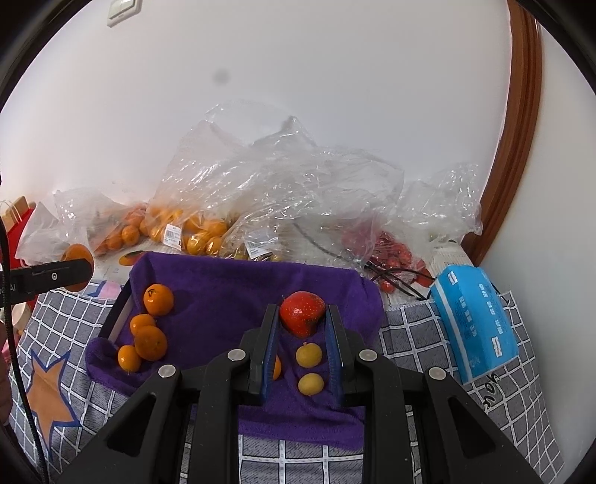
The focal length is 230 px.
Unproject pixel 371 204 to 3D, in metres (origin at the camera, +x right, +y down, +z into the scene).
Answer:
(0.078, -0.055, 0.248)

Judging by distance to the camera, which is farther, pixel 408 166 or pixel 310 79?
pixel 408 166

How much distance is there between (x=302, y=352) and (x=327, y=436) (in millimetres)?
95

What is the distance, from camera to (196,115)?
0.313m

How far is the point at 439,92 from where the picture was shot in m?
0.277

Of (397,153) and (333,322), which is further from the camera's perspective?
(397,153)

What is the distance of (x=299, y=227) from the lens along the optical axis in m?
0.309

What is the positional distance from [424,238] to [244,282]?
307 millimetres

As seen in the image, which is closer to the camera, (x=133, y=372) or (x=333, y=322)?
(x=333, y=322)

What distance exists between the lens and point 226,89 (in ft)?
0.949

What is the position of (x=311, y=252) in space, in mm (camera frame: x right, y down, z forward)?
(13, -1, 332)

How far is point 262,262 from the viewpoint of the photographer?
12.02 inches

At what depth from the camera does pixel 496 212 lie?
0.377 m

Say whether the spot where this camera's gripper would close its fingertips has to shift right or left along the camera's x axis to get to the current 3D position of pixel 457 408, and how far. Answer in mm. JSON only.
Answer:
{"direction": "right", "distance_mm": 47}

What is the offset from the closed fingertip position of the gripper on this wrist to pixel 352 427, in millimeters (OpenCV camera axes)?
(43, 116, 25)

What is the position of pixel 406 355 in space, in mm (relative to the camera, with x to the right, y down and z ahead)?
(128, 126, 243)

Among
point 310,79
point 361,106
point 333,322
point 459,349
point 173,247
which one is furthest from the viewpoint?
point 173,247

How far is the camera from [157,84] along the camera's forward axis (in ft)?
0.857

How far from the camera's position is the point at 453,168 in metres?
0.312

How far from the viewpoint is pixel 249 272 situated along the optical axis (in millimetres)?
304

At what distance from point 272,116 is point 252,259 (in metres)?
0.234

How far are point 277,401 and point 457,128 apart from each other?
1.701 feet

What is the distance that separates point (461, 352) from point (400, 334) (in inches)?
3.44

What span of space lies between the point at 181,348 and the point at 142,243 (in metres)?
0.259

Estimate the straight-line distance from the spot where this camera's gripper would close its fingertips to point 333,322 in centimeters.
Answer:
3.4

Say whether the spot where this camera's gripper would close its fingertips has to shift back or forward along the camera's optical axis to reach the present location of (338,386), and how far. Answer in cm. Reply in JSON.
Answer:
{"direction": "back", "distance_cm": 6.2}

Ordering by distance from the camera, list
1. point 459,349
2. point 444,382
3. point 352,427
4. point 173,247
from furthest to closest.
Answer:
point 173,247 → point 459,349 → point 352,427 → point 444,382
